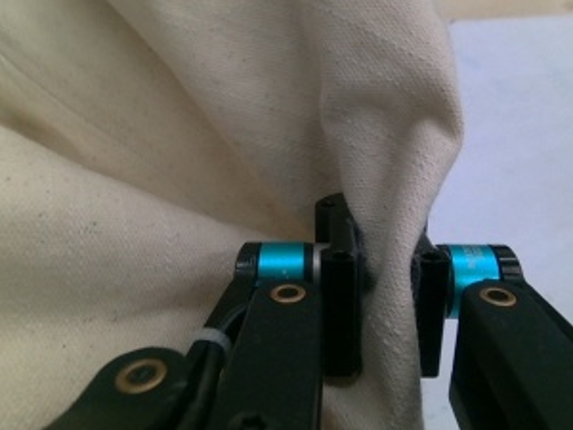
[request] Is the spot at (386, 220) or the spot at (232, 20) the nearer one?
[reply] the spot at (386, 220)
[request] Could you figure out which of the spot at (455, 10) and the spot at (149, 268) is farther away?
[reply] the spot at (455, 10)
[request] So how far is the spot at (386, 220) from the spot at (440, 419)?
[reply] 11cm
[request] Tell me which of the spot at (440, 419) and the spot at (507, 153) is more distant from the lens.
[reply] the spot at (507, 153)
